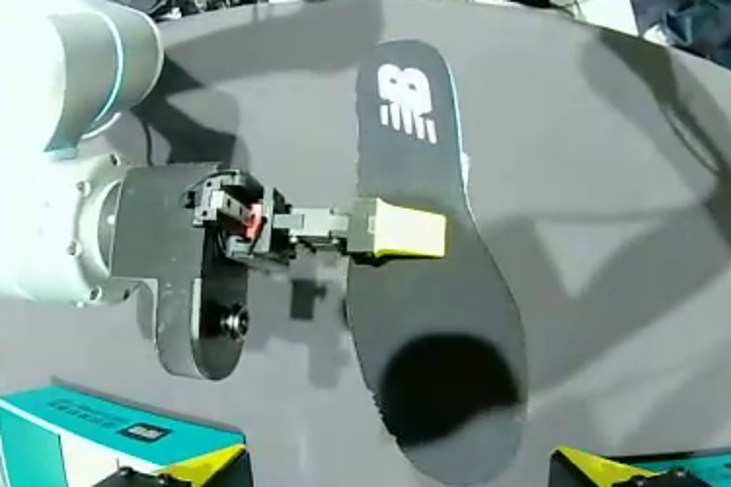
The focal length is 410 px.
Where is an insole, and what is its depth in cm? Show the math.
Position in the image: (437, 289)
Edges: (346, 288), (488, 247)
Size in pixels = sqrt((488 - 346)**2 + (288 - 247)**2) = 148 px
True size ~ 7.7 cm
Depth = focal length * true size / size in pixels = 410 * 7.7 / 148 = 21.3 cm
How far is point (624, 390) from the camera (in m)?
0.465
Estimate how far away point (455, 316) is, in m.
0.211
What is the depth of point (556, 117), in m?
0.468
